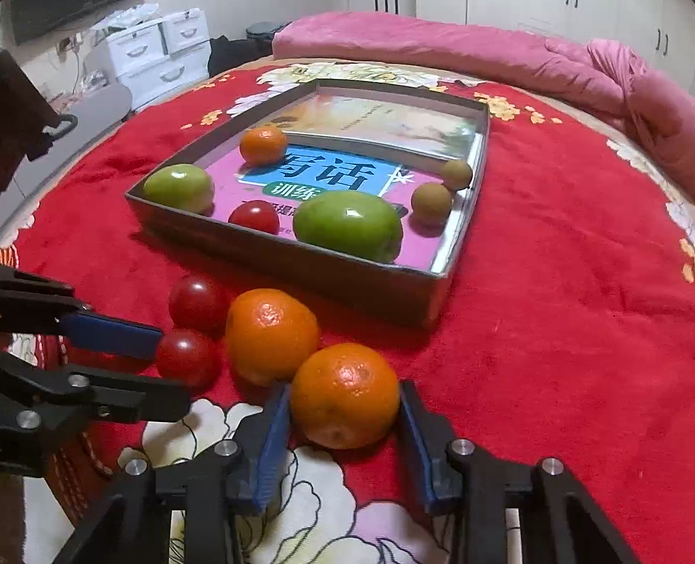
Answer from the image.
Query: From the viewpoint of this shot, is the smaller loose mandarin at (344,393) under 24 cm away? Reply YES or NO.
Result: YES
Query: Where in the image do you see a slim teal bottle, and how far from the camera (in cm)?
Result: not in the image
